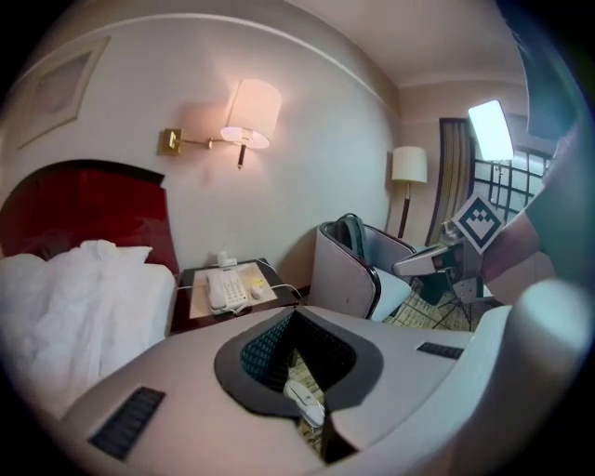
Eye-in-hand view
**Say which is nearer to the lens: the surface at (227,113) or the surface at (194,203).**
The surface at (227,113).

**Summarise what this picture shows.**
A wide-angle view of a bedroom shows a bed with white bedding, a bedside table with a telephone, lamps, an armchair and parts of robotic equipment.

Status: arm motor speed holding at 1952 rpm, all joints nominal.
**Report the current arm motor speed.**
The arm motor speed is 1952 rpm.

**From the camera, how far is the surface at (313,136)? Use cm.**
88.7 centimetres.

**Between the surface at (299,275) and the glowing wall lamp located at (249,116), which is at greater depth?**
The surface at (299,275).

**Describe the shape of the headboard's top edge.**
The top edge of the headboard is curved in an arch.

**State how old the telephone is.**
Can't tell from the photo.

